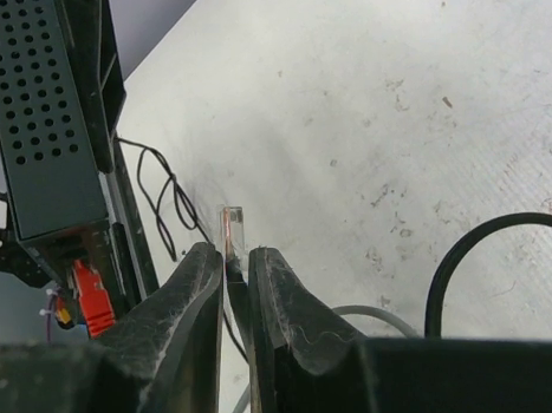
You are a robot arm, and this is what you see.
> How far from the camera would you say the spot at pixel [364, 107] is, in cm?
about 47.1 centimetres
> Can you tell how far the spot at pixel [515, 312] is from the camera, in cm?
about 34.9 centimetres
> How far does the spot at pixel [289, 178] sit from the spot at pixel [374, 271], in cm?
about 13.2 centimetres
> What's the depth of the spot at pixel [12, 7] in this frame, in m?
about 0.157 metres
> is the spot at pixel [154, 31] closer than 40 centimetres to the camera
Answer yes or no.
no
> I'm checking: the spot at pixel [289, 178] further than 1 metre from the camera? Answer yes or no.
no
